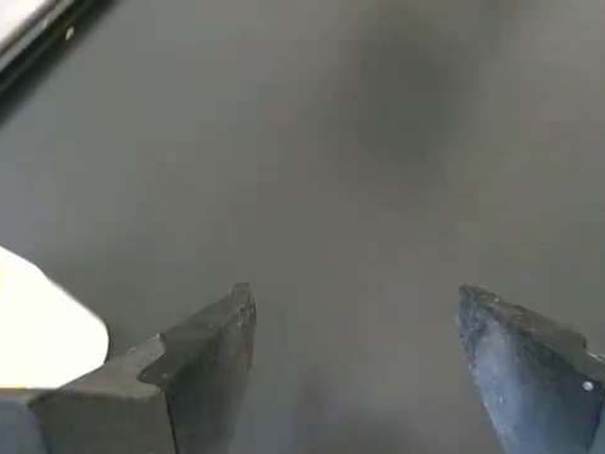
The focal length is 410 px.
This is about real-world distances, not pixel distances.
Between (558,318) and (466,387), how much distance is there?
0.256ft

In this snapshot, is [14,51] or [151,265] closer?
[151,265]

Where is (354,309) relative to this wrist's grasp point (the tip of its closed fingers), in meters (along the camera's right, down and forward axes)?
(0.018, 0.032, 0.150)

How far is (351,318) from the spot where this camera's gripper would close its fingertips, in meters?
0.153

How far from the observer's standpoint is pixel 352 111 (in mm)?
324

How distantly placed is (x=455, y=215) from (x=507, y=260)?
0.046 meters

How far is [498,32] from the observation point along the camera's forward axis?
1.188 feet

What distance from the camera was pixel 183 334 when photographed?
7.6 cm

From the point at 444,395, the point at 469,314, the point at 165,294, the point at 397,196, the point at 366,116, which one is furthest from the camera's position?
the point at 366,116

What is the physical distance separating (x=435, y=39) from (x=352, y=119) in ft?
0.391

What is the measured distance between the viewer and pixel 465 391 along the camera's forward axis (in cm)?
23.7

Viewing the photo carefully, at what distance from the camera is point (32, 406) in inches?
1.40

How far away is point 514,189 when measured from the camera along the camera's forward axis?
0.292 metres

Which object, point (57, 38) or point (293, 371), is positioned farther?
point (57, 38)

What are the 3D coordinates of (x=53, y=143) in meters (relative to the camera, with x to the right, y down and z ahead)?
(-0.188, -0.063, 0.316)

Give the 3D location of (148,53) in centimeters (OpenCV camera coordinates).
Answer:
(-13.1, -14.8, 35.4)

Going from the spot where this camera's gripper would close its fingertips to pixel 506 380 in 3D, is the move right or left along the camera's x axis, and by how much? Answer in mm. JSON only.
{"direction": "right", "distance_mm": 27}

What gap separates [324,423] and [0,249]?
23.3 centimetres

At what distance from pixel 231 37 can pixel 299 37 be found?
6.0 cm

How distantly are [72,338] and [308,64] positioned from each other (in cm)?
26.6

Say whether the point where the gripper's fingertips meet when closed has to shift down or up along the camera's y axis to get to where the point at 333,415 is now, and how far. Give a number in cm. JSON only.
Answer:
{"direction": "down", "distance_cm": 8.9}

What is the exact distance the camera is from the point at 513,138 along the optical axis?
0.312 meters

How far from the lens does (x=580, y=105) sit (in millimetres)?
325

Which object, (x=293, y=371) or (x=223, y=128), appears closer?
(x=293, y=371)

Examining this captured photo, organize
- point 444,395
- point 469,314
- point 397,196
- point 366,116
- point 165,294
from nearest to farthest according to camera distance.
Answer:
point 469,314 → point 444,395 → point 165,294 → point 397,196 → point 366,116

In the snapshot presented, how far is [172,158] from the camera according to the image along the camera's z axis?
309mm

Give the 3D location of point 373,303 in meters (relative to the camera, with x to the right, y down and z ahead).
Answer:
(0.046, 0.049, 0.260)
